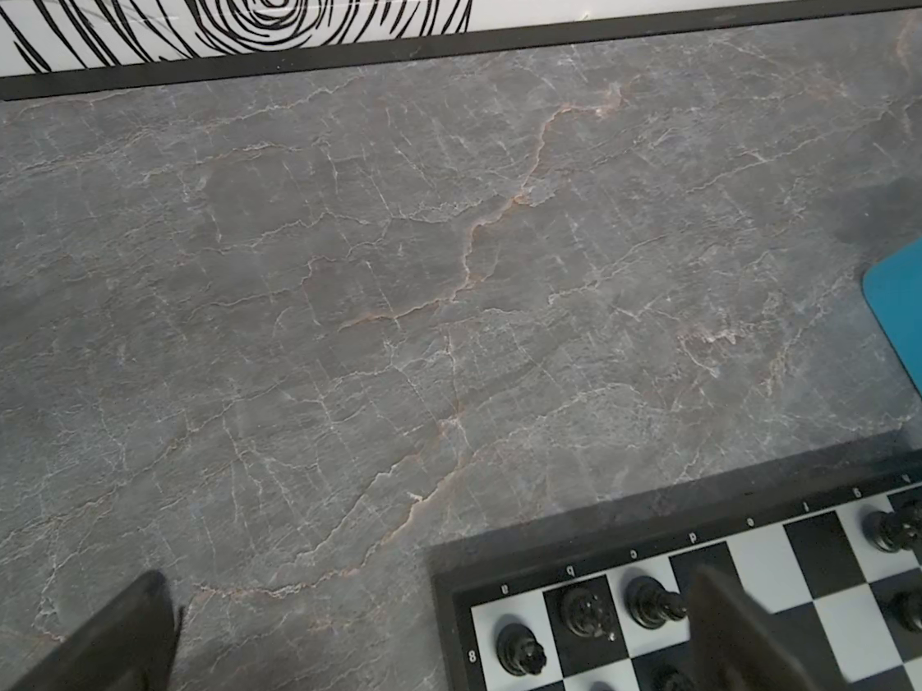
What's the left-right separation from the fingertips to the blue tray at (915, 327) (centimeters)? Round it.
Should be 28 centimeters right.

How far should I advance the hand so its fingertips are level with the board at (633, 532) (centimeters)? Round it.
13 centimeters.

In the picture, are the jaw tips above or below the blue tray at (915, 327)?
The jaw tips appear below the blue tray at (915, 327) in the picture.

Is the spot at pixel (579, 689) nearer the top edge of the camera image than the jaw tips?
No.

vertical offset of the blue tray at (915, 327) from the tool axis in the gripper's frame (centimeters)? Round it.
Shift 8 centimeters down.

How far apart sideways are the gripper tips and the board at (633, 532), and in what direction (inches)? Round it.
Maybe 4 inches right.

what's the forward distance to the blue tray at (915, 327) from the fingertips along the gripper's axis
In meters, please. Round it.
That'd be 0.21 meters.

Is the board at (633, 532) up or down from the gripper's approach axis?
Move down.

